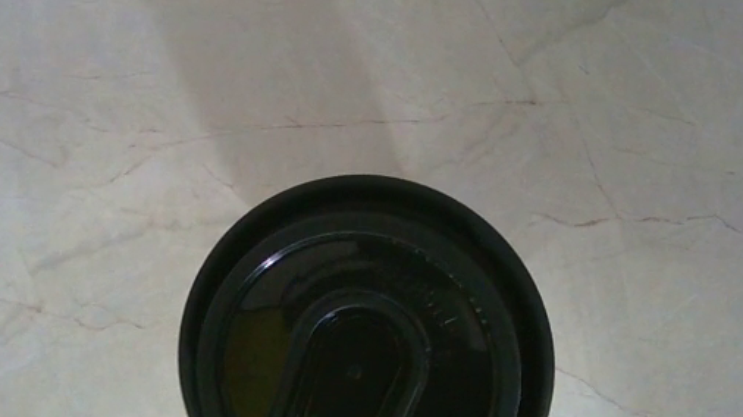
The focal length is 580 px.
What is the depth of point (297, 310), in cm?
13.7
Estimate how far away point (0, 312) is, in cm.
27.2
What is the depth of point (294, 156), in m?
0.248
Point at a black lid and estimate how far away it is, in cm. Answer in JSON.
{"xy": [367, 338], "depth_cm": 13.7}
